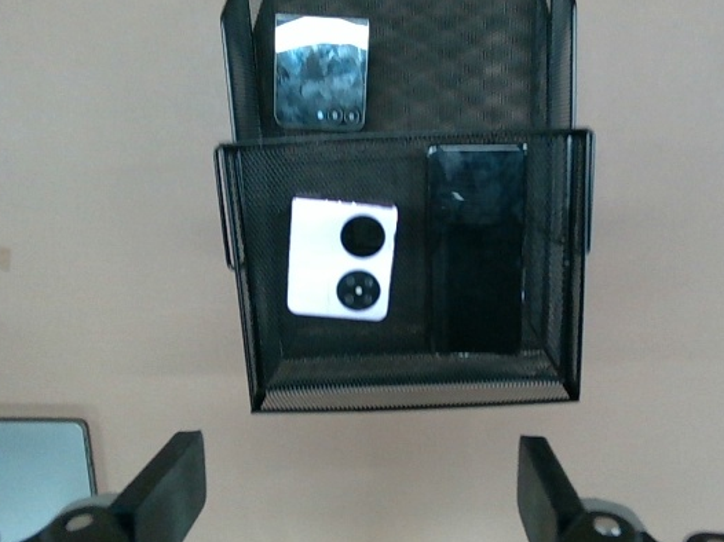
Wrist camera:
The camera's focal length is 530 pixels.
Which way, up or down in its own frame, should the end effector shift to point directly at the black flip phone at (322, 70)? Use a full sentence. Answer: In the end effector's frame, the vertical direction toward the black flip phone at (322, 70) is up.
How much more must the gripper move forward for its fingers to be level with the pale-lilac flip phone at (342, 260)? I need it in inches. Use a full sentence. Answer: Ignoring sideways offset, the pale-lilac flip phone at (342, 260) is ahead of the fingertips along the tool axis by 8.8 in.
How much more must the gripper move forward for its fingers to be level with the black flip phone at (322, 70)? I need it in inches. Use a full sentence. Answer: Ignoring sideways offset, the black flip phone at (322, 70) is ahead of the fingertips along the tool axis by 10.7 in.
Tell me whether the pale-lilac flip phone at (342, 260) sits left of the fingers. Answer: yes
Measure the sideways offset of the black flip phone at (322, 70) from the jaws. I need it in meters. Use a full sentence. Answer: Measured left/right from the fingertips, the black flip phone at (322, 70) sits 0.048 m to the left.
